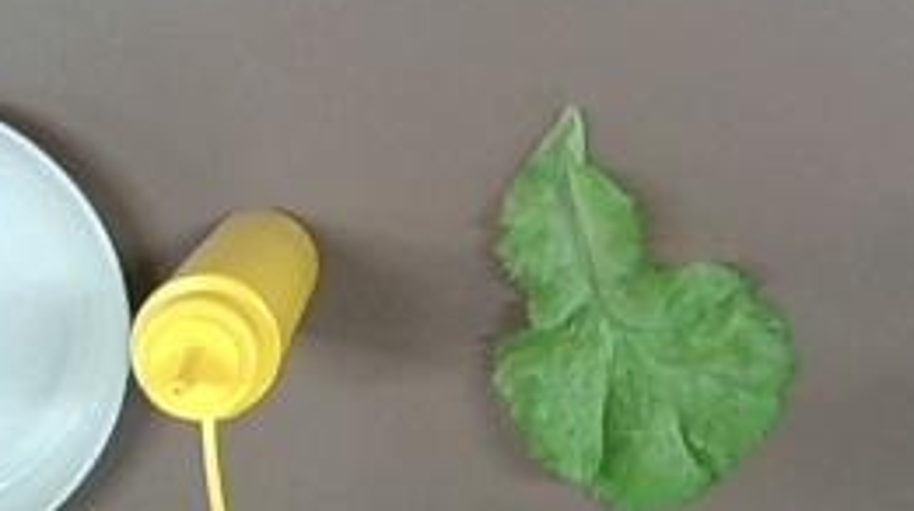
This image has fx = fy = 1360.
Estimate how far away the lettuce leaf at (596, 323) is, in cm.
58.3
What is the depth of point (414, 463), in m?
0.580
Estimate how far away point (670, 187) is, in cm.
57.5
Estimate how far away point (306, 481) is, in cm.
57.9
